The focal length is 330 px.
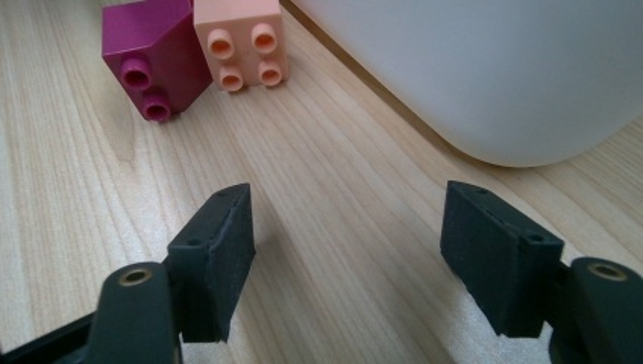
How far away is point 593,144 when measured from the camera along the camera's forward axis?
0.101 meters

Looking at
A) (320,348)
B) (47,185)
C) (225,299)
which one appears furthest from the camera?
(47,185)

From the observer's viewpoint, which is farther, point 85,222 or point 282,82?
point 282,82

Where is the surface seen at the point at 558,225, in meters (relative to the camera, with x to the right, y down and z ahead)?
(0.081, 0.015, 0.111)

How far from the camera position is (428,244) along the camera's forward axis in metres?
0.108

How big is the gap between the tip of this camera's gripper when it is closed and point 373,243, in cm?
1.7

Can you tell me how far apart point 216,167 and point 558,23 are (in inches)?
4.29

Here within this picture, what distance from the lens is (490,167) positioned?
123 millimetres

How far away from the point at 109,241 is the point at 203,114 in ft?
0.195

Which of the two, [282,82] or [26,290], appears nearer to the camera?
[26,290]

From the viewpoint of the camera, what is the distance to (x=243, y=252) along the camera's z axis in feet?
0.266

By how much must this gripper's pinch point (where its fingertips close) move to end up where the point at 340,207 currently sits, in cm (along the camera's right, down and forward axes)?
(-0.2, 0.2, 0.2)

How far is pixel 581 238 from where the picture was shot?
0.357ft

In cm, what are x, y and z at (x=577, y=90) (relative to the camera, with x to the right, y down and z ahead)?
(6.4, -2.3, 8.2)

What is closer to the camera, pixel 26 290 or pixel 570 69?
pixel 570 69

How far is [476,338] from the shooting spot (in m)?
0.093

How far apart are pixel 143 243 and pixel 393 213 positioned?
0.275 ft

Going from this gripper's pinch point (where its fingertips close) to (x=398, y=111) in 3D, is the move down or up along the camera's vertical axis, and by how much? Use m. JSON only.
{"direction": "up", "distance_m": 0.036}

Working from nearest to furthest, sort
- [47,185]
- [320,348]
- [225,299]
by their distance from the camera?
[225,299] → [320,348] → [47,185]

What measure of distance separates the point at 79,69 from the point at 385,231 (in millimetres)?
155

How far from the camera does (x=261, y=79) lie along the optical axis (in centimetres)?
13.7

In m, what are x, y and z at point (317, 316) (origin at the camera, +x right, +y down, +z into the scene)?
(-0.001, 0.039, 0.096)

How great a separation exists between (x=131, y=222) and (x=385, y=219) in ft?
0.284

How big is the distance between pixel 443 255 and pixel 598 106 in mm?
58

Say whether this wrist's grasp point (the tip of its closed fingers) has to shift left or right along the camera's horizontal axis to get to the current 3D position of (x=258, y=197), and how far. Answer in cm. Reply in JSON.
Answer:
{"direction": "left", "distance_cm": 3.1}

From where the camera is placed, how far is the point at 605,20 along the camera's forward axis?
0.229 ft

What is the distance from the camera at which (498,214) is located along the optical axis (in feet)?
0.232
